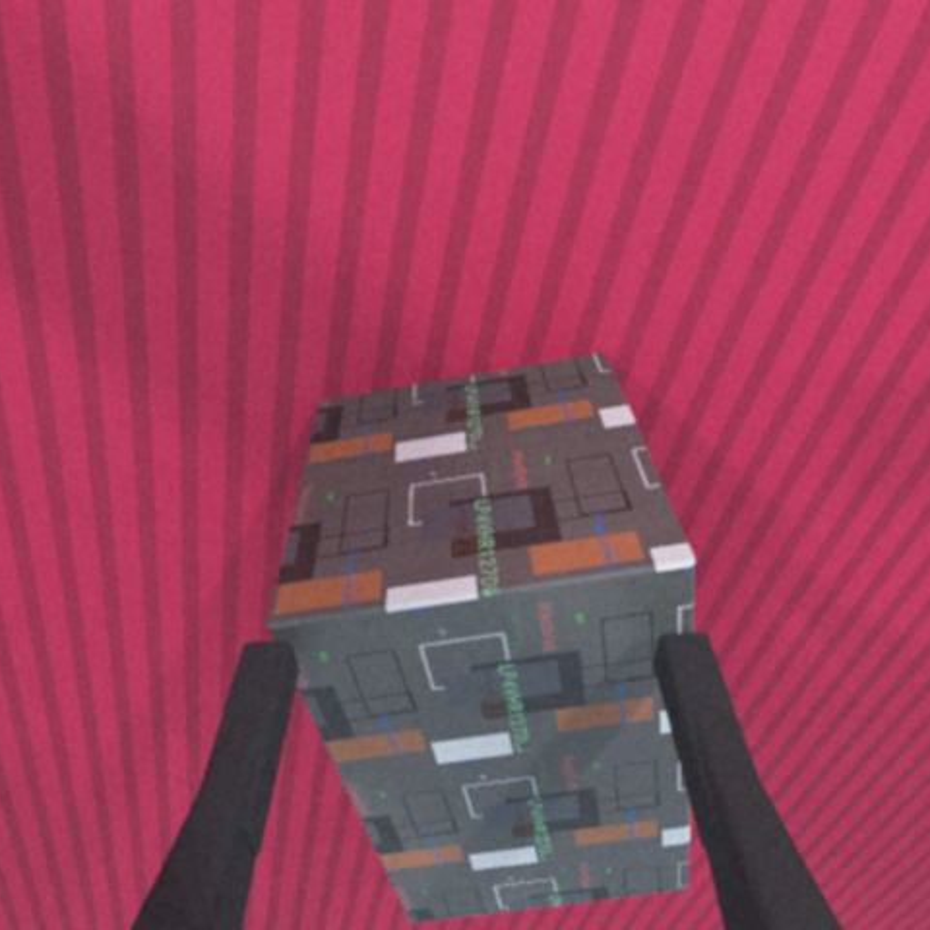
Query: How much reach is still needed along the approach axis to get level with pixel (x=657, y=124)? Give it in inches.
Result: 4
Query: How much reach is still needed along the approach axis to get level with pixel (x=814, y=318)? Give it in inches.
Result: 4
Query: Is the target, pixel (x=657, y=124), left or right of where the fingers are?
Result: right
Query: Left/right offset of pixel (x=814, y=318) with respect to the end effector? Give it in inches.
Result: 4 right
Query: So how far away from us is the box at (x=493, y=636) in this picture? Give it in inches.
Result: 6
